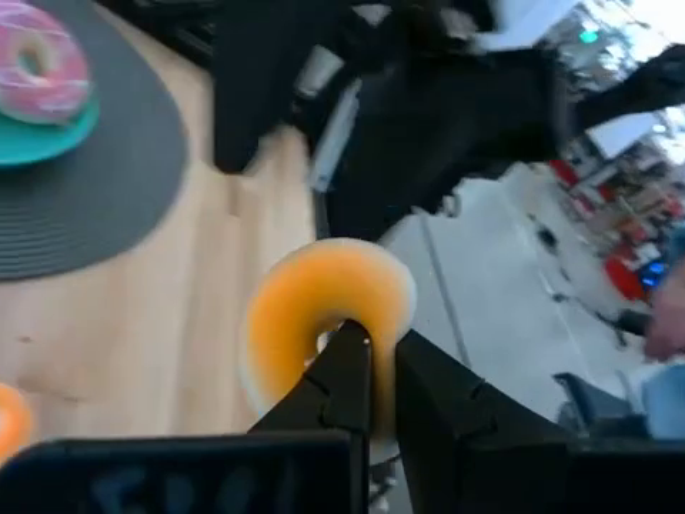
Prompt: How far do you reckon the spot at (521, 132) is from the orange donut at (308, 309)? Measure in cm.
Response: 10.3 centimeters.

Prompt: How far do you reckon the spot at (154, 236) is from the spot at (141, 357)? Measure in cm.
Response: 10.5 centimeters.

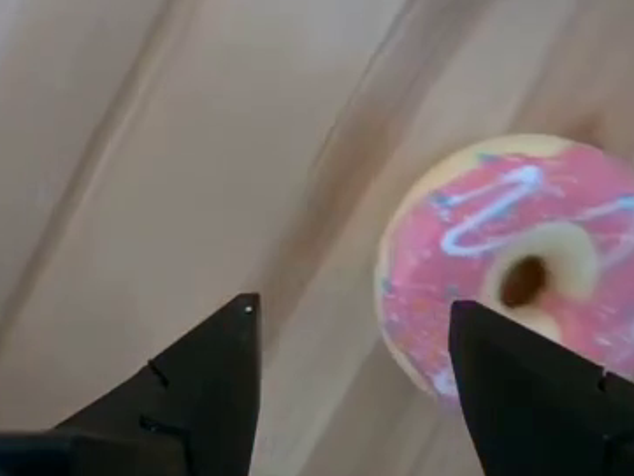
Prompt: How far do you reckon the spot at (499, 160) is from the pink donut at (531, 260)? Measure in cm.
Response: 3.1 centimeters.

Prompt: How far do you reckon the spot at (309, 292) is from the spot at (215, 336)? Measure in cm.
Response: 8.3 centimeters.

